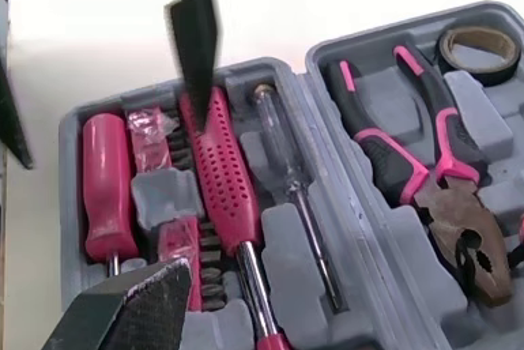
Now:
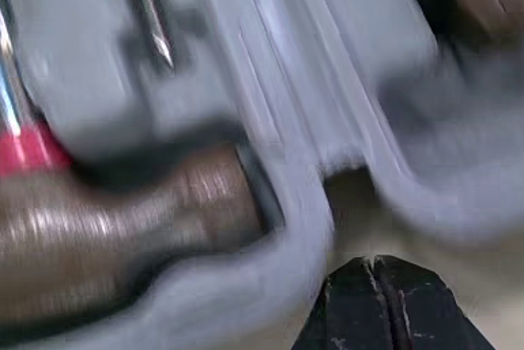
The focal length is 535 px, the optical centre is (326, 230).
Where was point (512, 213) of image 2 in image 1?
out of view
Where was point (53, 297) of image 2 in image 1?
out of view
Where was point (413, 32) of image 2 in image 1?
[456, 297]
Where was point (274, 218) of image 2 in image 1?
out of view
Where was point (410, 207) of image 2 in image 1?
out of view
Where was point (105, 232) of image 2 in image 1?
out of view
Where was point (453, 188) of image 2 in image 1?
out of view
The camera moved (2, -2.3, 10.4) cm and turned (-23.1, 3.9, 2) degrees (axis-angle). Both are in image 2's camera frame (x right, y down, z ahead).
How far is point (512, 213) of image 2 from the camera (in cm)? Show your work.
Match in image 1: out of view, so can't triangulate
Depth by eye ~ 8.3 cm
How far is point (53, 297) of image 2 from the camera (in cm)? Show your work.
Match in image 1: out of view, so can't triangulate
Depth by eye ~ 8.5 cm
